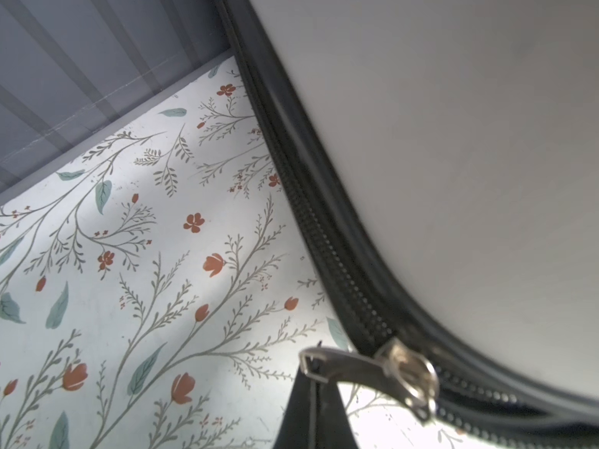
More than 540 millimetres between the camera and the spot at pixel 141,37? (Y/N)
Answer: N
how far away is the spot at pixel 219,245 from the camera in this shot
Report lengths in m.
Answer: ~0.202 metres
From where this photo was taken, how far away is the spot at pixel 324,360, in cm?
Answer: ~7.4 centimetres
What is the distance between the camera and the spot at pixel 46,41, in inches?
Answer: ~9.4 inches
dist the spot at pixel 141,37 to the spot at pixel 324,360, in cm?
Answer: ~34.7 centimetres
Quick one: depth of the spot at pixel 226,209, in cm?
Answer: ~21.5 centimetres
